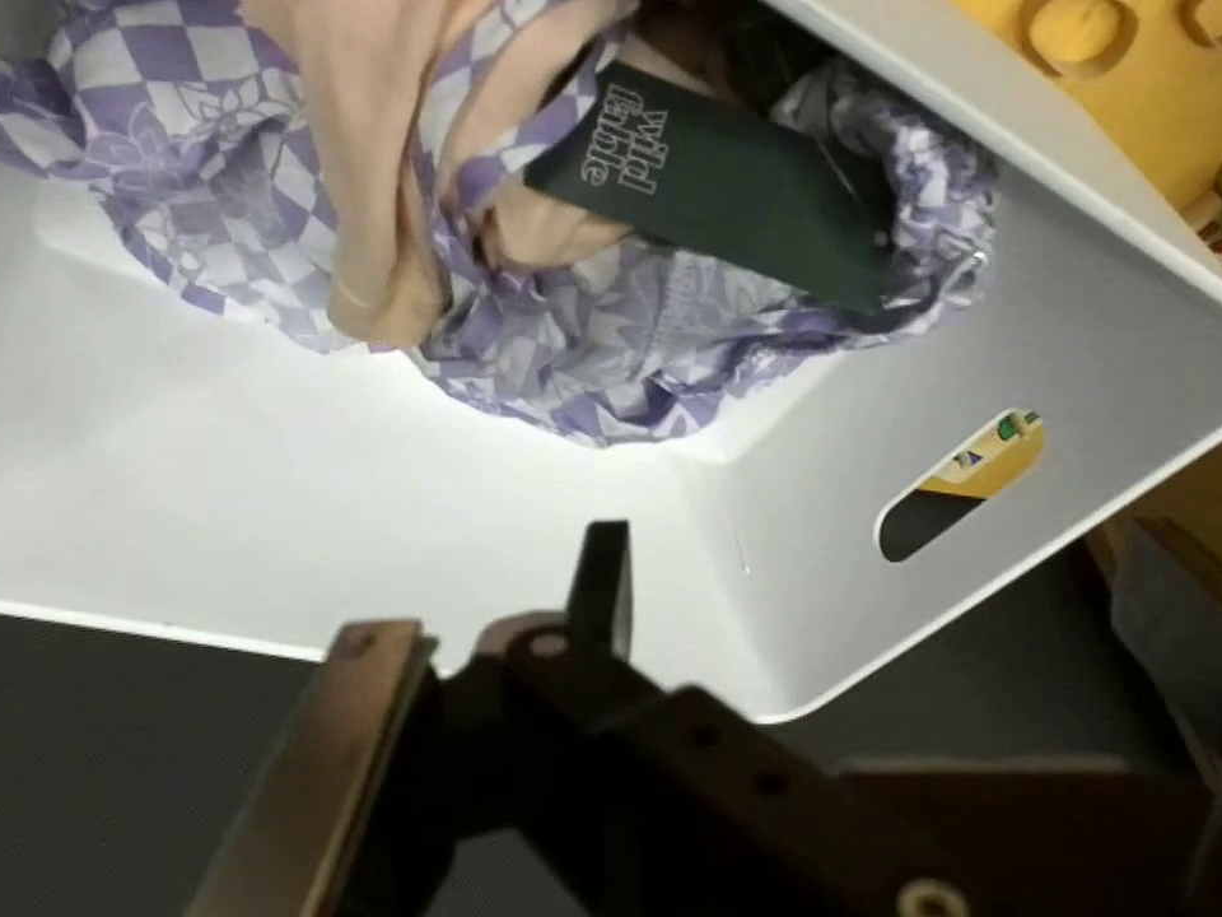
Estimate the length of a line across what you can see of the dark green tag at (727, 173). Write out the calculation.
Actual size ≈ 4.1 cm
Endpoints: (698, 250), (750, 115)
Size in the image = √((750 - 698)² + (250 - 115)²) = 145 px
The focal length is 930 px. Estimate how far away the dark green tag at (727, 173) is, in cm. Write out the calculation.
Distance = focal length × actual size / size in the image = 930 × 4.1 / 145 = 26.3 cm
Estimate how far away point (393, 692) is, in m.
0.103
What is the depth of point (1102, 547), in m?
0.641
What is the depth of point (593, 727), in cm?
9.5
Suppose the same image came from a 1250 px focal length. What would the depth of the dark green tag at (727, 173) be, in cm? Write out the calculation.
Distance = focal length × actual size / size in the image = 1250 × 4.1 / 145 = 35.3 cm
